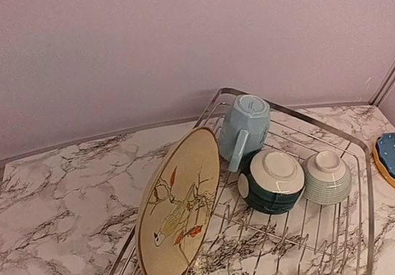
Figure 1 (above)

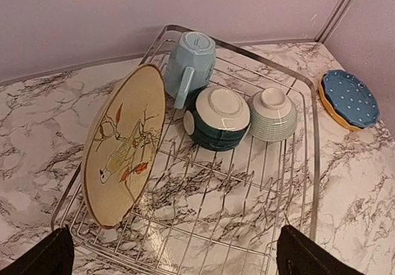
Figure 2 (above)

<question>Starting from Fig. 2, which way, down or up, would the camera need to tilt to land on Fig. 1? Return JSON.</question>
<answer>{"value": "up"}</answer>
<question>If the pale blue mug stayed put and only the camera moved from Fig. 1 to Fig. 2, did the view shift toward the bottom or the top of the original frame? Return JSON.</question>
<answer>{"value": "the bottom"}</answer>
